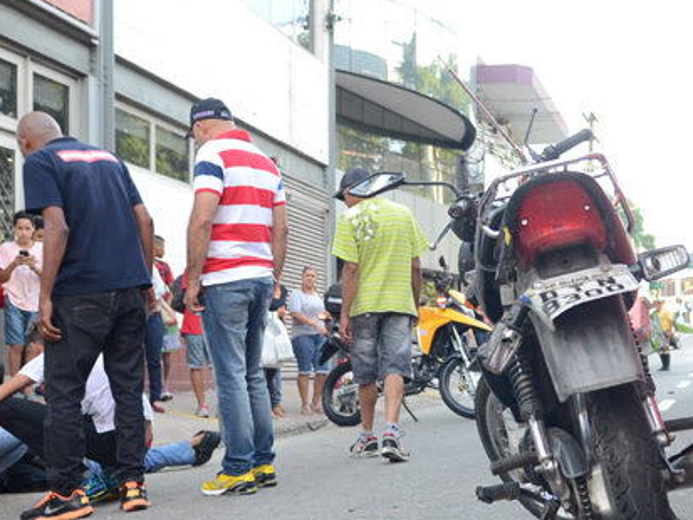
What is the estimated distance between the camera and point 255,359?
598 cm

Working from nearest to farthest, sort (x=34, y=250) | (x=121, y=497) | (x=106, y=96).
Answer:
1. (x=121, y=497)
2. (x=34, y=250)
3. (x=106, y=96)

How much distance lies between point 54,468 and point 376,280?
93.2 inches

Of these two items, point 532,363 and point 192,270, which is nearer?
point 532,363

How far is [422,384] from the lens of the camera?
9934 millimetres

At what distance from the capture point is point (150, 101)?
13.6 m

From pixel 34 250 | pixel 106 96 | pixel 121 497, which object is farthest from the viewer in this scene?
pixel 106 96

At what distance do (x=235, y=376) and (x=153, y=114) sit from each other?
865cm

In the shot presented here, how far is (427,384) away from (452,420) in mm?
452

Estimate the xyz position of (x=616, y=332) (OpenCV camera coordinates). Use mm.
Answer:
(671, 181, 2611)

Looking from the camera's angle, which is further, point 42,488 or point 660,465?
point 42,488

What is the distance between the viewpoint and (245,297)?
5823 mm

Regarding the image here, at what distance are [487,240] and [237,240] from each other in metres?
2.77

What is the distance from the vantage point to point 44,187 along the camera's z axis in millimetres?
5260

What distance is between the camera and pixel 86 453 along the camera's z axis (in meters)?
5.66

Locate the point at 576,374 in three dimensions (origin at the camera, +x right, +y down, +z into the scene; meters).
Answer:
(0.55, 0.28, 2.52)

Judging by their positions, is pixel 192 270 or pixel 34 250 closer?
pixel 192 270

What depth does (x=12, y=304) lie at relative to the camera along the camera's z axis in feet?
30.5

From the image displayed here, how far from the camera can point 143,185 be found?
43.5 feet

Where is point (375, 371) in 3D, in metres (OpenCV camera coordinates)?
(0.19, 0.71, 6.88)

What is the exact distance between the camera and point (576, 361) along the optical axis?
8.36ft

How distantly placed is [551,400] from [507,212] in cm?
56

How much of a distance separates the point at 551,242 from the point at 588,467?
626 mm
